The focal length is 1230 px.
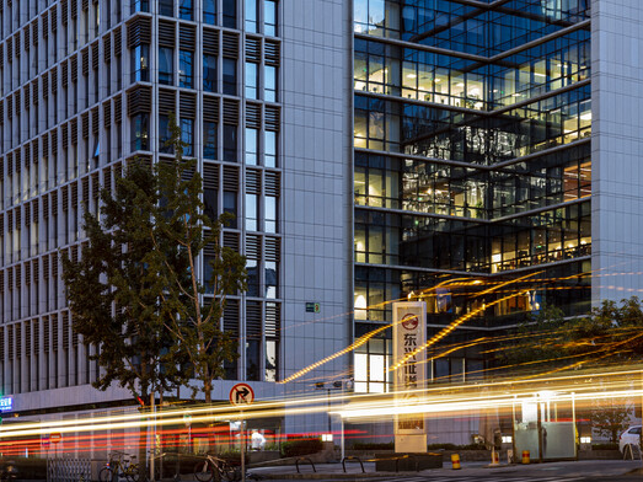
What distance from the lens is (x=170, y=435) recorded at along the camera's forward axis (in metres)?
49.4

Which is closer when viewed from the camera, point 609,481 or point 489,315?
point 609,481

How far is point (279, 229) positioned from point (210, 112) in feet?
24.9

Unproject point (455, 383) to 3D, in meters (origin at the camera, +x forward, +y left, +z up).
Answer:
(75.53, -8.09, -8.61)

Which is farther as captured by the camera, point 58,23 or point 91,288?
point 58,23

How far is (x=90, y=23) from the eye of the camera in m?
69.8

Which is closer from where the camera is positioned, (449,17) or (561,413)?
(561,413)

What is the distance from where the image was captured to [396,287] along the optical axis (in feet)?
243

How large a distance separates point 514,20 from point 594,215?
14.8 m

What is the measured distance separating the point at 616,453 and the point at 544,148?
27.7 metres

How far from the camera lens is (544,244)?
76.7 meters

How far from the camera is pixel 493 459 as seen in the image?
4765 centimetres

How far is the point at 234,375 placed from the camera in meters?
65.6

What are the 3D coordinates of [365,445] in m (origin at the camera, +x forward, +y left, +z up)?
(69.07, -2.45, -11.42)

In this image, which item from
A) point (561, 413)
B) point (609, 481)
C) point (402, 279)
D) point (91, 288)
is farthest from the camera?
point (402, 279)

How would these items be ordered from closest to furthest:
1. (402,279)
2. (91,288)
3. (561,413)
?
1. (91,288)
2. (561,413)
3. (402,279)

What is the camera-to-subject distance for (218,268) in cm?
4077

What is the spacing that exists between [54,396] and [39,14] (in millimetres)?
23595

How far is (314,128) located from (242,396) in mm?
38286

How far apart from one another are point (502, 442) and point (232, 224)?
21703mm

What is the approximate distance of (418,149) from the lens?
3024 inches

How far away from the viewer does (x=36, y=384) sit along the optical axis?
239 ft

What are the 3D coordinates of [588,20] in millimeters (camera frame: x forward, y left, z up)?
(74671, -15845, 13163)
